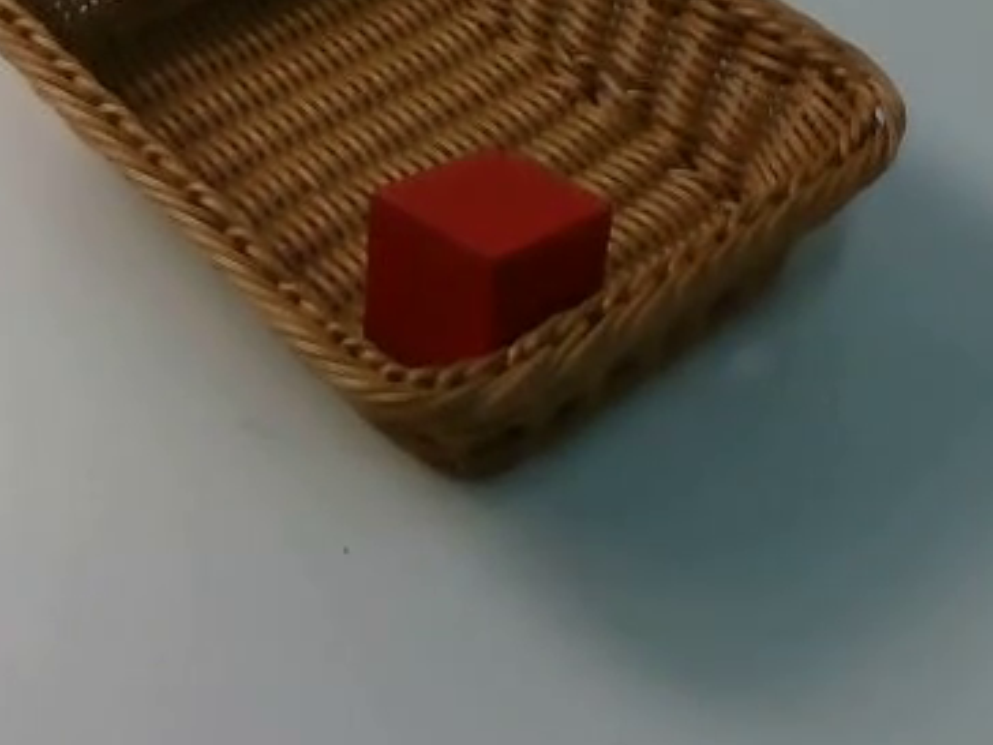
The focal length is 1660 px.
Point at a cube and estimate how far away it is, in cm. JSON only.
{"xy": [481, 255], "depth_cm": 43.6}
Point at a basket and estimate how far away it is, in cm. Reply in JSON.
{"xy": [868, 121], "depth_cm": 48.9}
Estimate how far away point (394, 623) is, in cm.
45.0
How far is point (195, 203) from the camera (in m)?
0.469
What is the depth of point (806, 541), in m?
0.466
